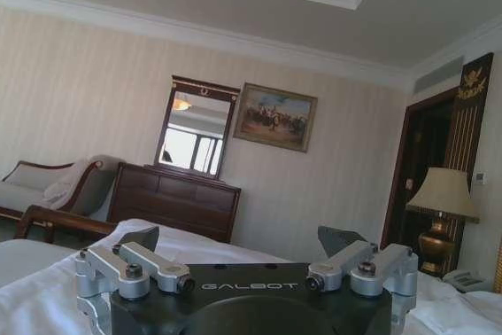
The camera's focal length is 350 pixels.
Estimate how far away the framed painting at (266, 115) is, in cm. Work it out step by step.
Real size ≈ 78.6 cm
Edges: (239, 110), (311, 125)
Size in the image = √((311 − 239)² + (125 − 110)²) = 74 px
Distance from the camera = focal length × real size / size in the image = 350 × 78.6 / 74 = 371.8 cm
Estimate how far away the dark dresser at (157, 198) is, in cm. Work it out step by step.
Real size ≈ 113.0 cm
Edges: (114, 191), (234, 212)
Size in the image = √((234 − 114)² + (212 − 191)²) = 122 px
Distance from the camera = focal length × real size / size in the image = 350 × 113.0 / 122 = 324.2 cm
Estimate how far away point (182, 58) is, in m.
3.81
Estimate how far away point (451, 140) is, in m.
2.78
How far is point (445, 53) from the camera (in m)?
3.13
